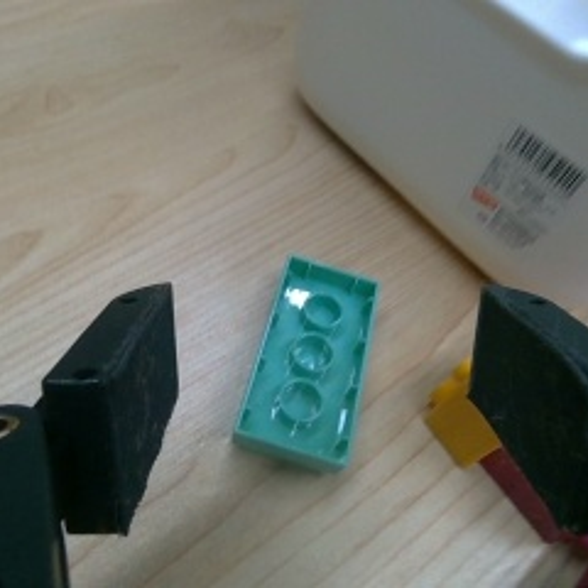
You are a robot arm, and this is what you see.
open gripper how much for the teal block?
Around 31 millimeters across.
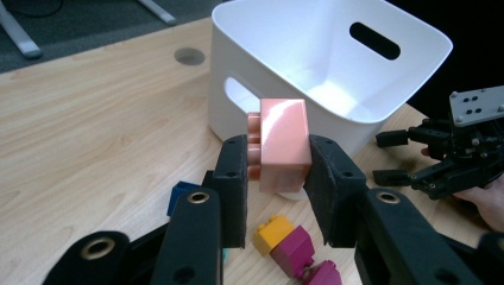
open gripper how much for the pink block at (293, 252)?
Around 40 millimeters across.
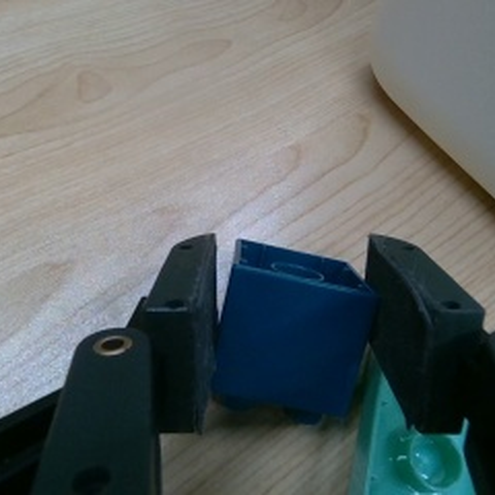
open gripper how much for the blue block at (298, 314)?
Around 27 millimeters across.
